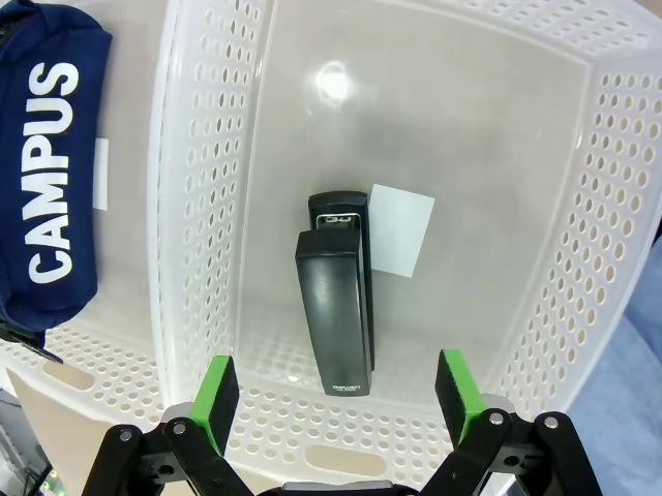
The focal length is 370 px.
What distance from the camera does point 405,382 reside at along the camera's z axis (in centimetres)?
25.1

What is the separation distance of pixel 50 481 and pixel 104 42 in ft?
7.76

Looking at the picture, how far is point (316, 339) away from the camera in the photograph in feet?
0.62

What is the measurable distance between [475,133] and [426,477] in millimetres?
211

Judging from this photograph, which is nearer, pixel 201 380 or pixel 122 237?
pixel 201 380

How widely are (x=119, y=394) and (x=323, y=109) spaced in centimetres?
23.2

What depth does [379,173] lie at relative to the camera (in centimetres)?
20.1

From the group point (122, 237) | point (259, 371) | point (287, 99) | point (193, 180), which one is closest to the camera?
point (193, 180)

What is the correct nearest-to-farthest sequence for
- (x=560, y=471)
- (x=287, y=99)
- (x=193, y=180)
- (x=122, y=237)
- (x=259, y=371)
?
(x=560, y=471), (x=193, y=180), (x=287, y=99), (x=122, y=237), (x=259, y=371)

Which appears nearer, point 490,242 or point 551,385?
point 551,385

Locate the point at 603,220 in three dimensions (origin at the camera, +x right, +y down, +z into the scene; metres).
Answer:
(0.135, -0.017, 0.152)

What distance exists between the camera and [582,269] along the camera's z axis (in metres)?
0.16

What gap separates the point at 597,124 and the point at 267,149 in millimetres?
185

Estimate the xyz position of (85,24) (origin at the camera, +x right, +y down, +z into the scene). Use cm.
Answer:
(-14.9, -13.9, 16.0)

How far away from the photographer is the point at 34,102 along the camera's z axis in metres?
0.16

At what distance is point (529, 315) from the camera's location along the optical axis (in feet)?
0.68

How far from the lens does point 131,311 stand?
10.16 inches

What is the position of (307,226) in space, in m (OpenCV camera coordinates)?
(-0.014, -0.016, 0.218)

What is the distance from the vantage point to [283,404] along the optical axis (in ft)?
0.81

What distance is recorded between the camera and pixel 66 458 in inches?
15.52

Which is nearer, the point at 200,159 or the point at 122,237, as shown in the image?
the point at 200,159

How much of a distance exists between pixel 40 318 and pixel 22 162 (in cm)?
10.5

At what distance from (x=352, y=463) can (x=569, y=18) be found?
0.906 feet
